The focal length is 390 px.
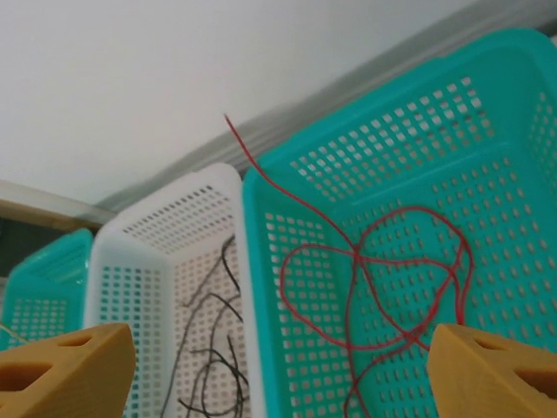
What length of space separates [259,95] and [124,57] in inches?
5.85

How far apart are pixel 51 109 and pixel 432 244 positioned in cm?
43.2

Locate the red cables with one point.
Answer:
[380, 263]

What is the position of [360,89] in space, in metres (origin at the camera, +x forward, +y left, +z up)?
(0.455, -0.097, 0.141)

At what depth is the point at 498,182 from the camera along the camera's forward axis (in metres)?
0.333

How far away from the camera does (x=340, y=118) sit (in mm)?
328

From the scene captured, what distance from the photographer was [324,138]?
1.114ft

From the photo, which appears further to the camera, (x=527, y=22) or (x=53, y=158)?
(x=53, y=158)

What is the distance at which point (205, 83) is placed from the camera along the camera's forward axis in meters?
0.422

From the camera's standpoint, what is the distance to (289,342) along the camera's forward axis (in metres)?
0.325

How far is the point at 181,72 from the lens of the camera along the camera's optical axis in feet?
1.320

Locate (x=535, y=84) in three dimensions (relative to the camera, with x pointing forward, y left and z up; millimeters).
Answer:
(255, -172, 83)

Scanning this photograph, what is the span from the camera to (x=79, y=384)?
73 millimetres

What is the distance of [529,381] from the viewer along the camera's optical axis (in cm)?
7.2

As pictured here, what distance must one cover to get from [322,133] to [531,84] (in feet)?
0.511

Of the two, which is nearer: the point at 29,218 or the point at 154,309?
the point at 154,309

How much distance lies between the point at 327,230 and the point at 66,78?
31.4cm

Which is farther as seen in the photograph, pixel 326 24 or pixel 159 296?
pixel 159 296
